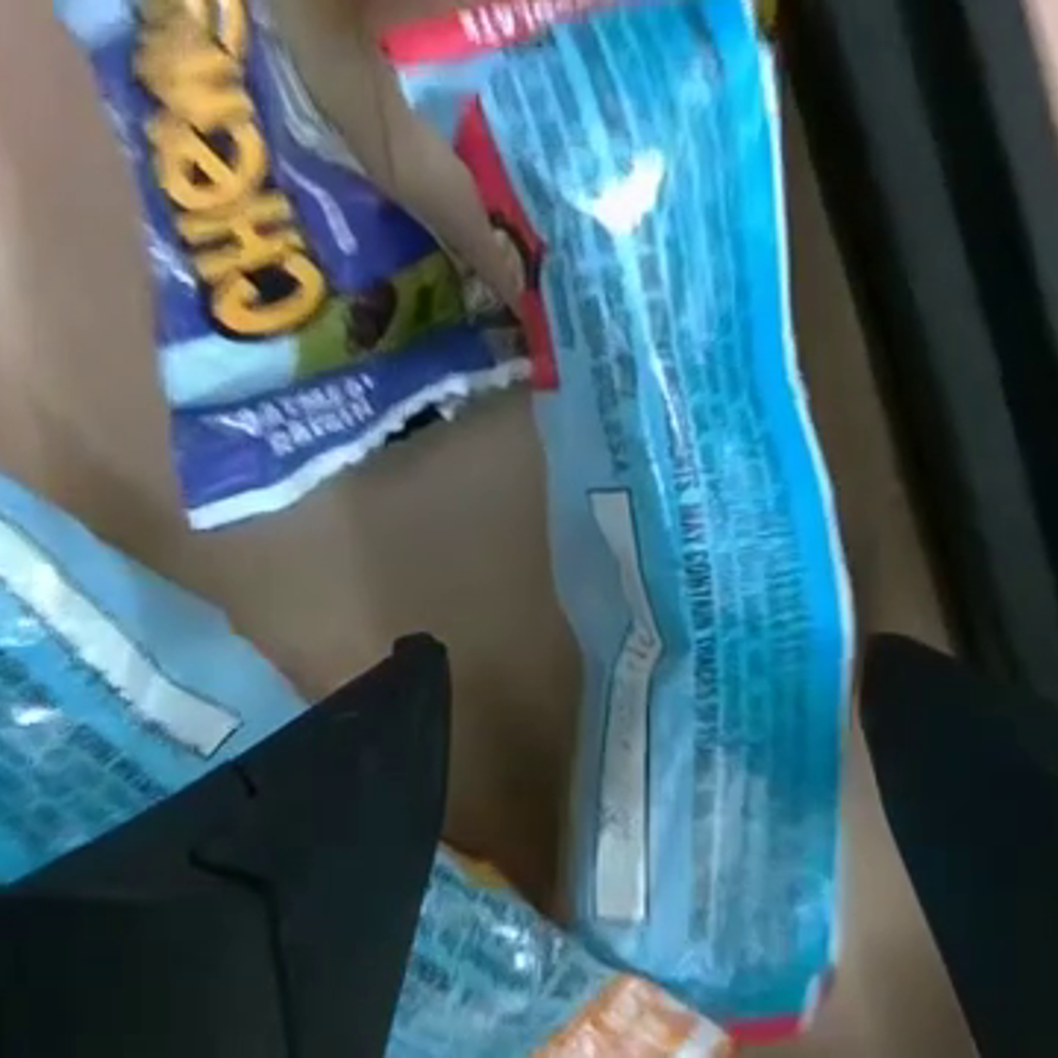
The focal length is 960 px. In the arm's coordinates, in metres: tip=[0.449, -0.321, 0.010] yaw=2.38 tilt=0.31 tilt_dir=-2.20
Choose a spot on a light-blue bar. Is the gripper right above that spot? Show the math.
Light-blue bar: at (683, 501)
Going straight down, the gripper lands at: (680, 682)
Error right in the image ≈ -0.001 m
Error up in the image ≈ 0.021 m
Image right, in the arm's axes = (cos(yaw), sin(yaw)) = (cos(2.38), sin(2.38)) = (-0.724, 0.690)
Image up, in the arm's axes = (-sin(yaw), cos(yaw)) = (-0.690, -0.724)
Move = error right · image right + error up · image up = -0.001 · (-0.724, 0.690) + 0.021 · (-0.690, -0.724) = (-0.014, -0.016) m
Target = tip + move = (0.449, -0.321) + (-0.014, -0.016) = (0.435, -0.337) m
Length of the move = √((-0.014)² + (-0.016)²) = 0.021 m
Lined up (within 0.02 m)? 0.021 ≥ 0.02, so no
